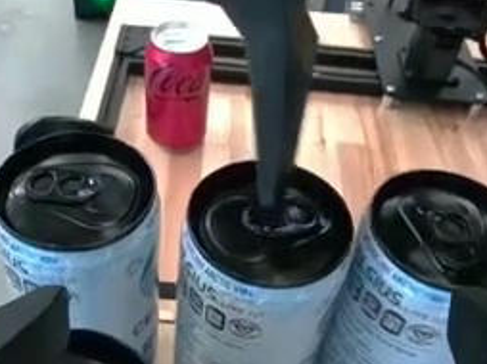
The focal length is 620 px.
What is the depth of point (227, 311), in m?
0.195
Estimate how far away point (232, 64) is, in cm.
75.4
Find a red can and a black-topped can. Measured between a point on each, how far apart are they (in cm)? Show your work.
Red can: at (177, 48), depth ~ 58.4 cm
Black-topped can: at (445, 234), depth ~ 20.3 cm
Difference across the image ~ 19.2 cm
Depth difference = 58.4 - 20.3 = 38.1 cm
Distance = sqrt(difference across the image**2 + depth difference**2) = sqrt(19.2**2 + 38.1**2) = 42.7 cm
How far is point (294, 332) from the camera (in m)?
0.202
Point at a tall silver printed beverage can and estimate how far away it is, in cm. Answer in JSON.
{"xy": [75, 196], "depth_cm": 20.4}
